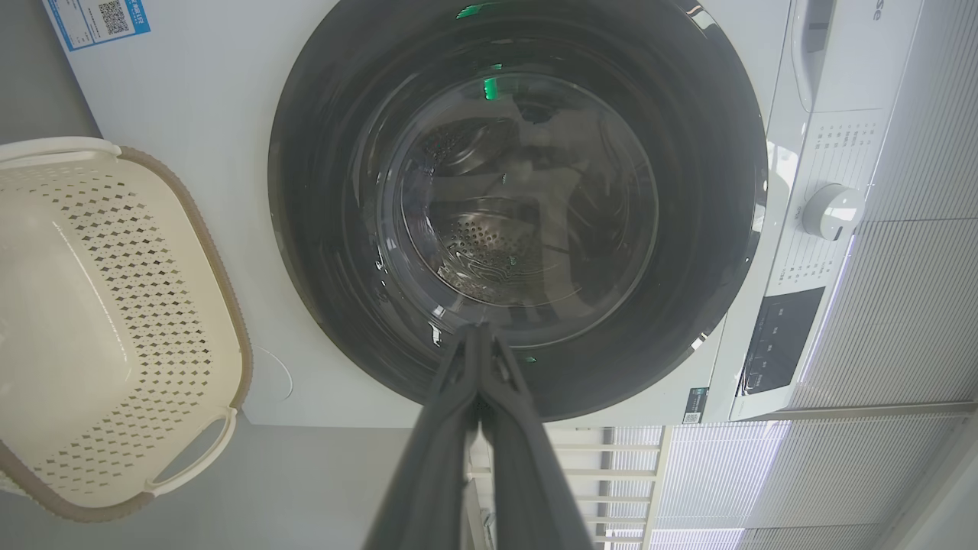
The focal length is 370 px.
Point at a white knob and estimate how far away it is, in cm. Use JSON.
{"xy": [833, 208], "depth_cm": 34.2}
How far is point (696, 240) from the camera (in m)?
0.349
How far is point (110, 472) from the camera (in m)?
0.316
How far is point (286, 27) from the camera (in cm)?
32.8
